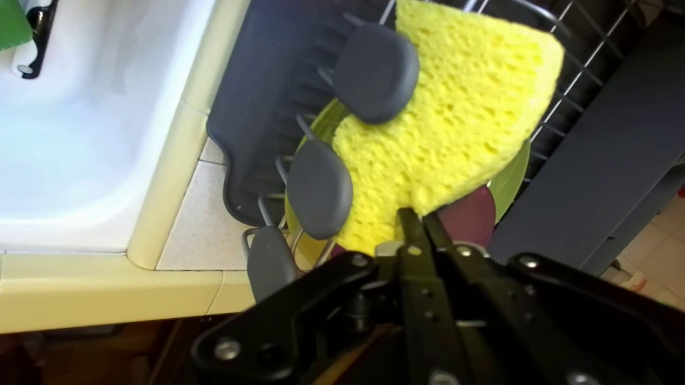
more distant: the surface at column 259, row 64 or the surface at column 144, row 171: The surface at column 144, row 171
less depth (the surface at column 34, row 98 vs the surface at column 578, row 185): The surface at column 34, row 98
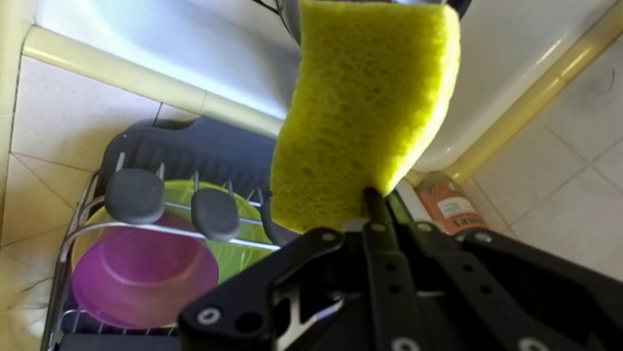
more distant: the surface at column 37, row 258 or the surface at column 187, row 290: The surface at column 37, row 258
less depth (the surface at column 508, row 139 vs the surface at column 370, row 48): The surface at column 370, row 48
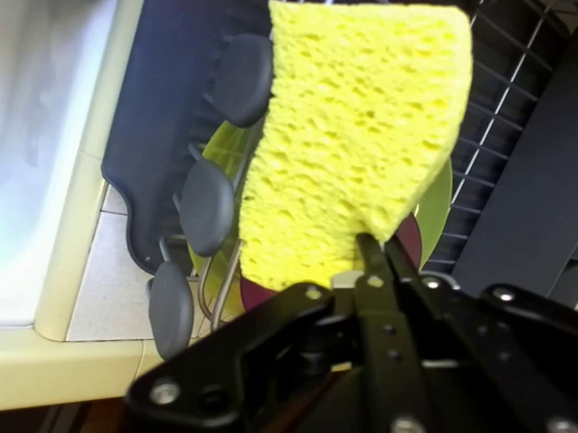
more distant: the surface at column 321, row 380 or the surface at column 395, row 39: The surface at column 395, row 39
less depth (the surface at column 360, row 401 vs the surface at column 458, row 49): The surface at column 360, row 401
